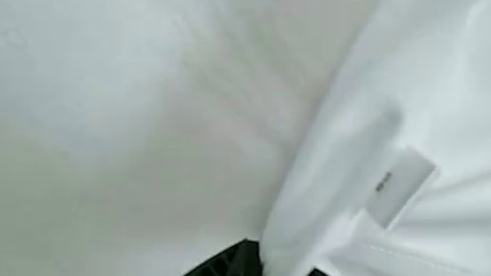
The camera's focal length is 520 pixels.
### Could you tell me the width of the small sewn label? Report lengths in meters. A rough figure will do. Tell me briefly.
Side to side, the width of the small sewn label is about 0.01 m.

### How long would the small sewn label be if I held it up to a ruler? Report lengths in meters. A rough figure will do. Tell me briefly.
At full length, the small sewn label measures close to 0.02 m.

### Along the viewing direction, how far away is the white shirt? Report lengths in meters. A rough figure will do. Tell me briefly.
The camera is separated from the white shirt by 0.15 m.

